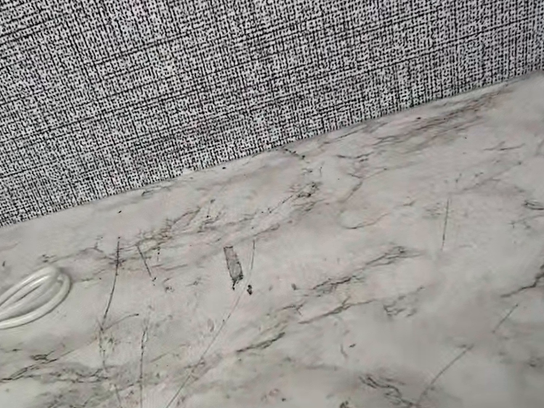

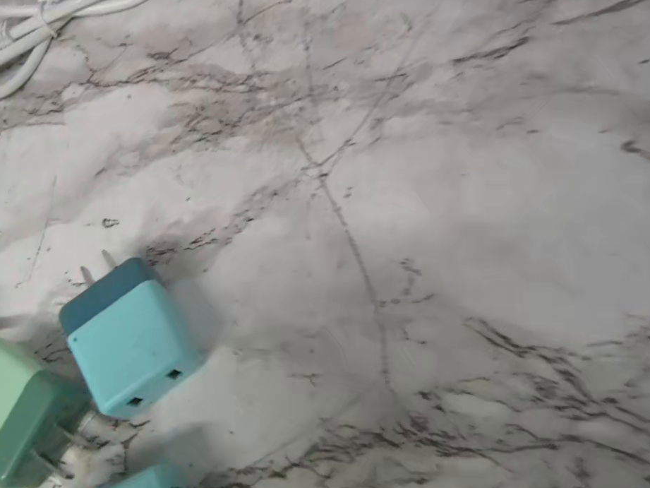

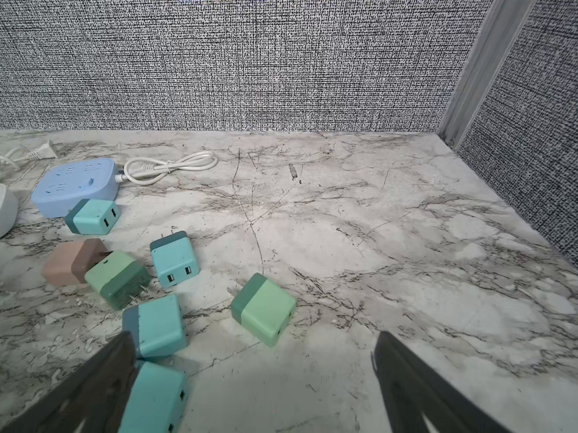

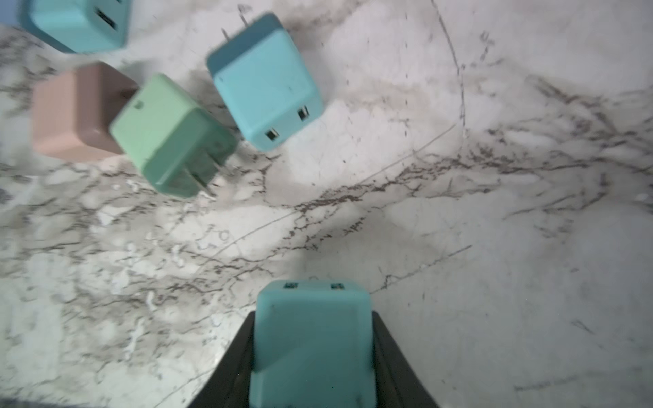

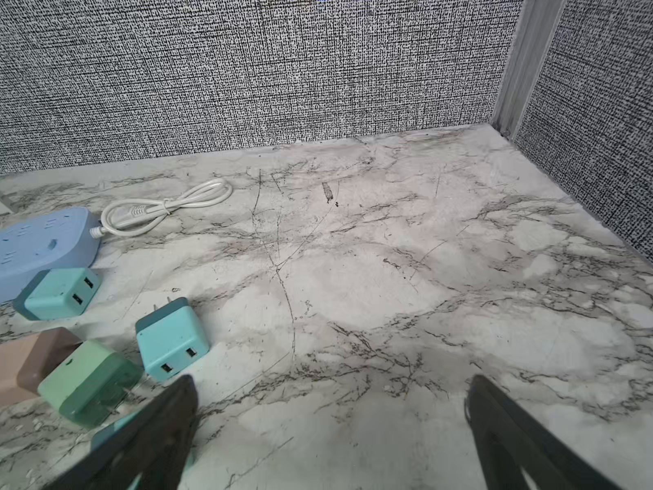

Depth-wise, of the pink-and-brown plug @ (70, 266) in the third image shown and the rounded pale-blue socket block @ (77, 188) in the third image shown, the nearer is the pink-and-brown plug.
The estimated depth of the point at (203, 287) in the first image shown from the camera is thirty-four centimetres.
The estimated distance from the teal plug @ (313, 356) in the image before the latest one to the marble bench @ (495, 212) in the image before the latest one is ten centimetres.
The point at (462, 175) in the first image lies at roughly thirty-seven centimetres from the camera.
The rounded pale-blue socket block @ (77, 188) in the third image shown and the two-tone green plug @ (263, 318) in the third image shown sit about thirty-one centimetres from each other.
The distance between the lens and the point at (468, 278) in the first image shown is twenty-nine centimetres.
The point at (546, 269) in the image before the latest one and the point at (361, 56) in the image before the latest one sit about thirteen centimetres from each other.
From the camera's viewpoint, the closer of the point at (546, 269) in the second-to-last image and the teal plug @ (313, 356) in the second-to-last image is the teal plug @ (313, 356) in the second-to-last image.
